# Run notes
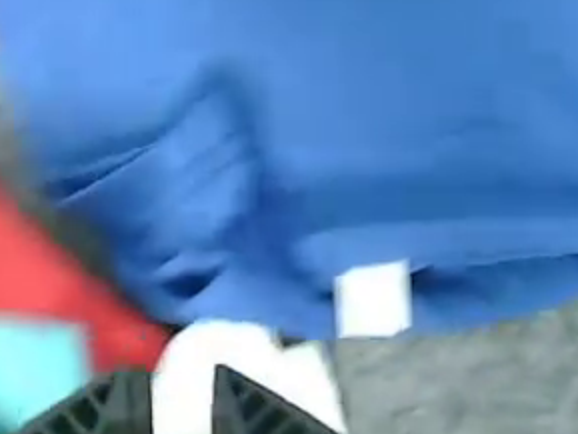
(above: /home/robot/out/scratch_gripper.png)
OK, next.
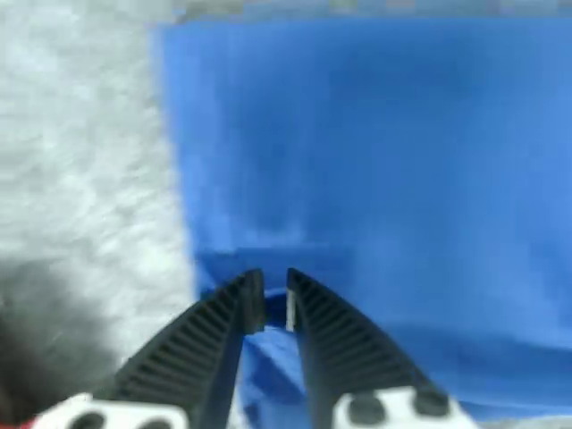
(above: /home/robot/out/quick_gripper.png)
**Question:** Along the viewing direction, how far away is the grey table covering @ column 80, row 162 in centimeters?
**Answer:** 13.5 cm.

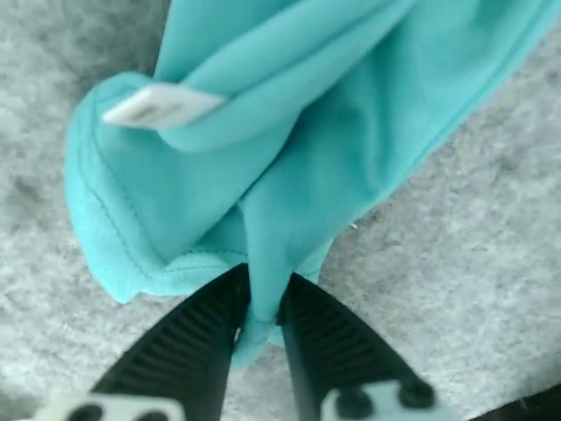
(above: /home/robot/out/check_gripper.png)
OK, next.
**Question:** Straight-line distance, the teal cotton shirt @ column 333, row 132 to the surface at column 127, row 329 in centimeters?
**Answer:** 11.8 cm.

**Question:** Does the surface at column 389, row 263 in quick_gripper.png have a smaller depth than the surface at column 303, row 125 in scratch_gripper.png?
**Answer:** Yep.

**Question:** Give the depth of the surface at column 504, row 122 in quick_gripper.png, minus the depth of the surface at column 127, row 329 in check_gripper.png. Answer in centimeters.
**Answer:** -3.1 cm.

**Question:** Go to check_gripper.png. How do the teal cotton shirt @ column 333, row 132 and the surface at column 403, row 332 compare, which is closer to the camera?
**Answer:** The teal cotton shirt @ column 333, row 132.

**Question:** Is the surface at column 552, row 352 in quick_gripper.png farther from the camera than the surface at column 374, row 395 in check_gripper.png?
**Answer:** Yep.

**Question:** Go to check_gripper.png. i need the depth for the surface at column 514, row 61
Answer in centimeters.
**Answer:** 10.5 cm.

